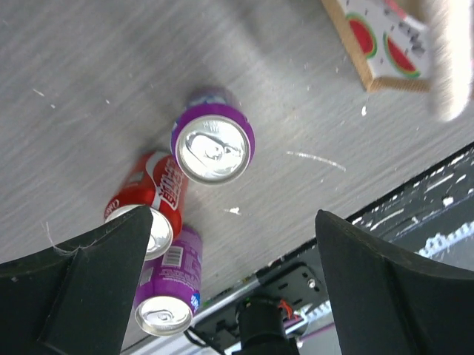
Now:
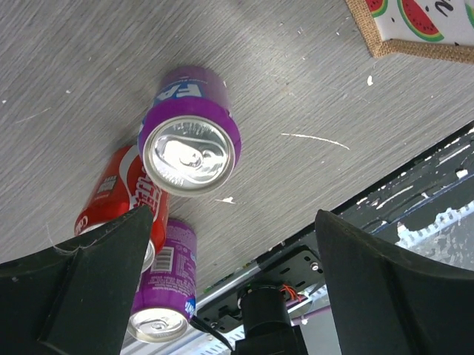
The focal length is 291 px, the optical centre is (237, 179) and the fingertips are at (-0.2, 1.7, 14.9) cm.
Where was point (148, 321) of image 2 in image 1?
[155, 310]
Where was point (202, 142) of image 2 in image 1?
[225, 138]
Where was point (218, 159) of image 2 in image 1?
[236, 154]
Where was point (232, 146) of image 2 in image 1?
[248, 145]
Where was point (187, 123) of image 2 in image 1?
[213, 121]
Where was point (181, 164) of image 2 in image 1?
[206, 157]
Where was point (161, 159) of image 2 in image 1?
[189, 151]
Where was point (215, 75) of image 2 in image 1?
[234, 95]
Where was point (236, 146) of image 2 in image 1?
[252, 145]
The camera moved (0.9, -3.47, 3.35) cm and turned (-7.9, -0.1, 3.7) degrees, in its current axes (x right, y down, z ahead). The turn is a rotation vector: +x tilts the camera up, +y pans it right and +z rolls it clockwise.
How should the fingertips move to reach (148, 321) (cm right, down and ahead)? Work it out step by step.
Match in image 1: (155, 310)
Lens distortion: small
Corrected for the turn = (155, 310) rotated by (7.9, 0.1, -3.7) degrees = (167, 269)
Shift in y = 269 − 321 = -52 px
Pixels from centre = 269 − 179 = 90 px
Depth = (focal length × move down − pixels from centre × move ahead) ÷ shift = (291 × (-3.47) − 90 × 3.35) ÷ (-52) = (-1009.77 − 301.5) ÷ (-52) = -1311.27 ÷ (-52) = 25.2 cm
Right of the camera ≈ -7.8 cm
Down from the camera ≈ 12.5 cm
From the fingertips = (right, down, depth) − fingertips = (-7.8, 12.5, 25.2) − (-0.2, 1.7, 14.9) = (-7.6, 10.8, 10.3) cm
Between the fingers? no
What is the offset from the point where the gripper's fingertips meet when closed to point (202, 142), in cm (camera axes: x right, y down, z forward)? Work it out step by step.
Match in image 1: (225, 138)
Lens distortion: small
Corrected for the turn = (225, 138) rotated by (7.9, 0.1, -3.7) degrees = (221, 97)
Shift in y = 97 − 142 = -45 px
Pixels from centre = 97 − 179 = -82 px
Depth = (focal length × move down − pixels from centre × move ahead) ÷ shift = (291 × (-3.47) − (-82) × 3.35) ÷ (-45) = (-1009.77 − (-274.7)) ÷ (-45) = -735.07 ÷ (-45) = 16.3 cm
Right of the camera = (x − centre x) × depth ÷ focal length = (202 − 237) × 16.3 ÷ 291 = -2.0 cm
Down from the camera = (y − centre y) × depth ÷ focal length = (142 − 179) × 16.3 ÷ 291 = -2.1 cm
From the fingertips = (right, down, depth) − fingertips = (-2.0, -2.1, 16.3) − (-0.2, 1.7, 14.9) = (-1.8, -3.8, 1.4) cm
Between the fingers? no
